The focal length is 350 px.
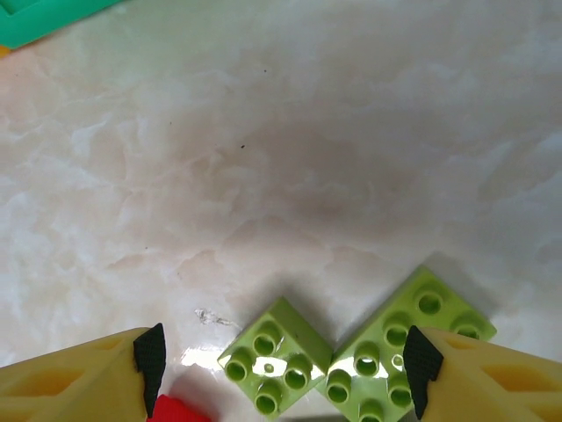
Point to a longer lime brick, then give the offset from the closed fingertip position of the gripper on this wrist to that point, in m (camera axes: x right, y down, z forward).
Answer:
(395, 342), offset (0.040, 0.010, 0.029)

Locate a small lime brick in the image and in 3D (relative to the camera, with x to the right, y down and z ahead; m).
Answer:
(276, 352), at (-0.002, 0.052, 0.129)

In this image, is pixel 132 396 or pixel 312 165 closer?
pixel 132 396

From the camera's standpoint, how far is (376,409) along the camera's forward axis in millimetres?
128

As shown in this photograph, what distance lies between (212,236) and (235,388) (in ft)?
0.23

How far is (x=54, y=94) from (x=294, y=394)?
6.93 inches

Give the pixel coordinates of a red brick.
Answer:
(180, 411)

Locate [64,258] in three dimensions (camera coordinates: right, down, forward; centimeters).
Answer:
(-11.1, 2.3, 17.5)

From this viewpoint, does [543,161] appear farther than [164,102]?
No

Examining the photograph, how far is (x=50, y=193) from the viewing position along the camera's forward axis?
0.17 m

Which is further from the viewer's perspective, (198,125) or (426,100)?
(198,125)

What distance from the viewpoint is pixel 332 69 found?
5.18 inches

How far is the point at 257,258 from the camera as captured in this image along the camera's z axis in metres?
0.15

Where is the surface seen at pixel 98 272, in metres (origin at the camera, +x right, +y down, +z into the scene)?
(-0.090, 0.029, 0.170)

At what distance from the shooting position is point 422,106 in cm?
12.5

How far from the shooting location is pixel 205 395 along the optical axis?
0.526 feet

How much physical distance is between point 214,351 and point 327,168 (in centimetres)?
9.6

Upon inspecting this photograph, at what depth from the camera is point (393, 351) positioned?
4.96 inches

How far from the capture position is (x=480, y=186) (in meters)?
0.12

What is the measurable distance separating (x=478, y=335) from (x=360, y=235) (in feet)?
0.17
